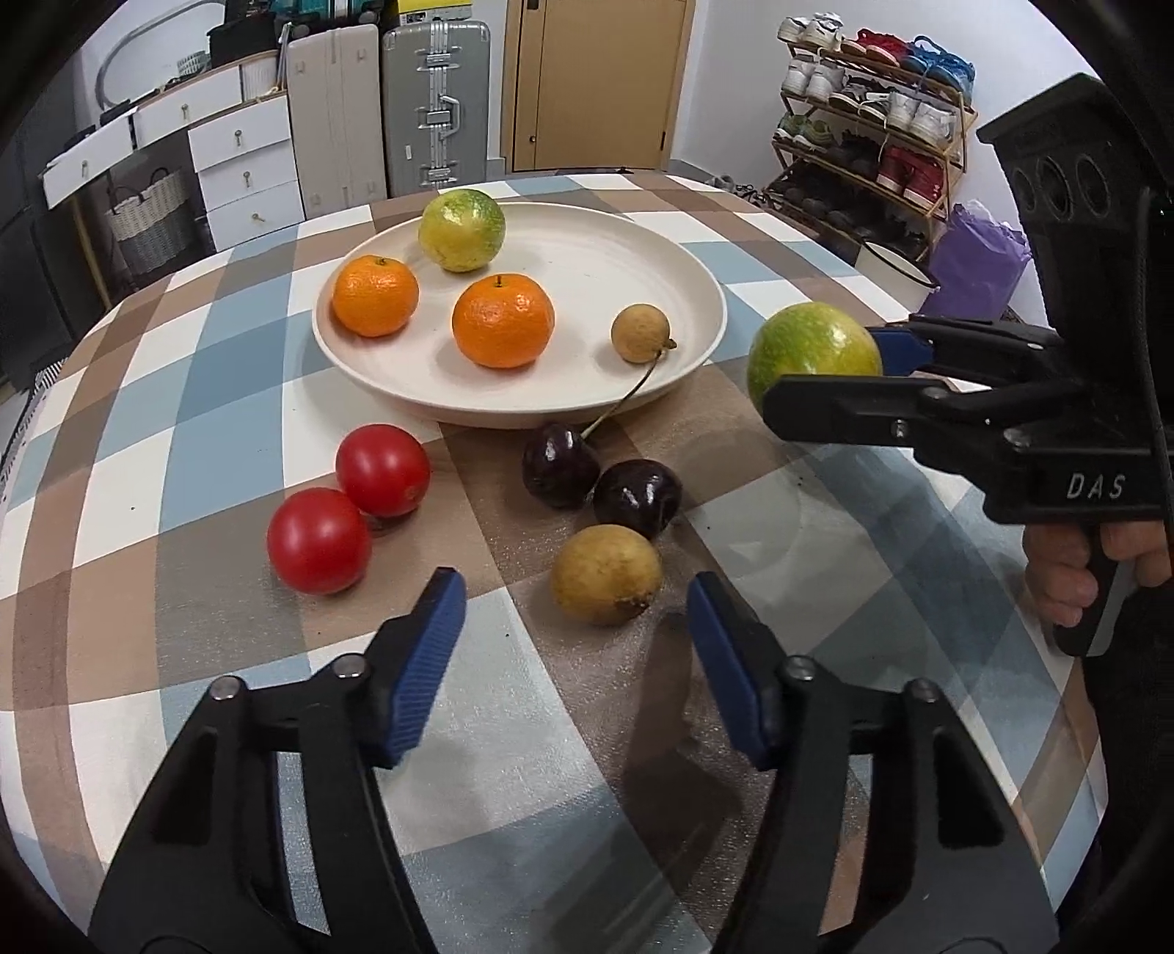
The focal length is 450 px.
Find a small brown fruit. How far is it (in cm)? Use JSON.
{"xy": [642, 326], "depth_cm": 23.2}
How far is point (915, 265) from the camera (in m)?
1.203
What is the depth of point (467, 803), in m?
0.114
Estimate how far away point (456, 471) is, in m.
0.201
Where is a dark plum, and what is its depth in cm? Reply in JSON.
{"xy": [637, 494], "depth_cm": 16.9}
